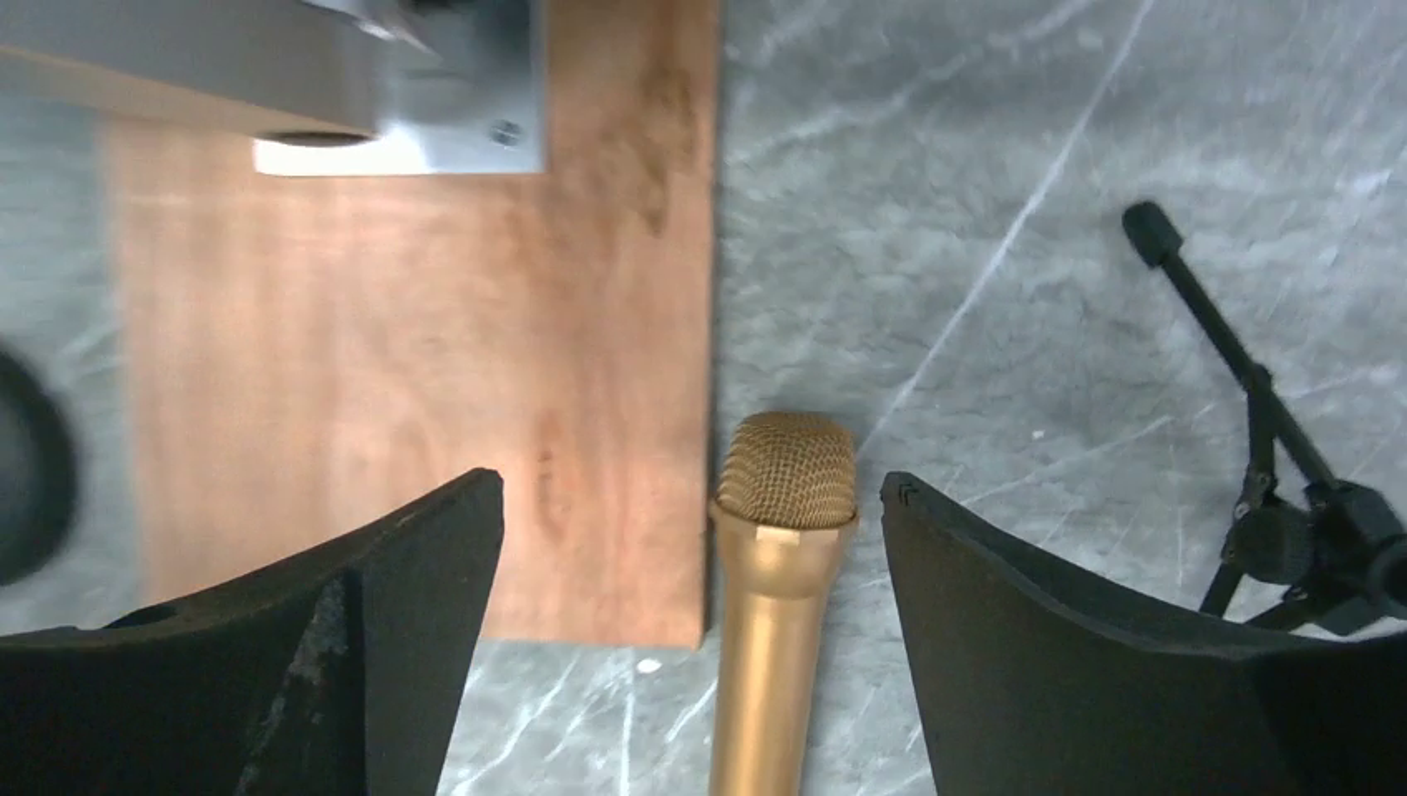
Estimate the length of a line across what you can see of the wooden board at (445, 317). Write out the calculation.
Physical size ≈ 22.0 cm
Endpoints: (123, 310), (708, 323)
Size in the image = √((708 − 123)² + (323 − 310)²) = 585 px
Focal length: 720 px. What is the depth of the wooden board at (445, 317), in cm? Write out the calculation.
Depth = focal length × physical size / size in the image = 720 × 22.0 / 585 = 27.1 cm
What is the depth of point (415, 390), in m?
0.26
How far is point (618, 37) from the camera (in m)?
0.24
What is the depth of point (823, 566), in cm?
23.0
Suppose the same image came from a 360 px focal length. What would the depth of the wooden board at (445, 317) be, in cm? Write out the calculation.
Depth = focal length × physical size / size in the image = 360 × 22.0 / 585 = 13.5 cm
